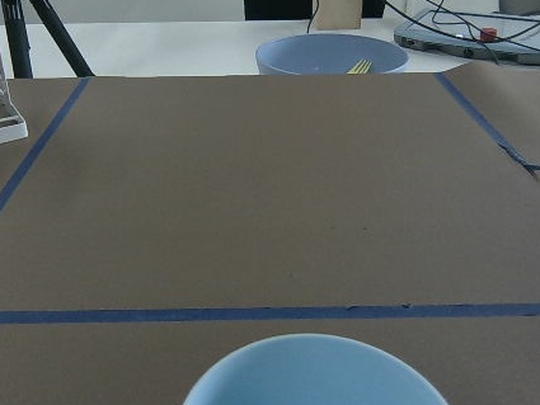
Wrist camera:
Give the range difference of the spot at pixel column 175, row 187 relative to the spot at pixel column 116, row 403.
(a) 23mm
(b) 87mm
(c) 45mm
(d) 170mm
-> d
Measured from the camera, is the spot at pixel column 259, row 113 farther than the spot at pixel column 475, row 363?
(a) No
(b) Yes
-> b
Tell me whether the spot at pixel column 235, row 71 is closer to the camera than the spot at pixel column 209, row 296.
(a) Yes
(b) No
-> b
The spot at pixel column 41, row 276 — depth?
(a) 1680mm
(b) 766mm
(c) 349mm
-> c
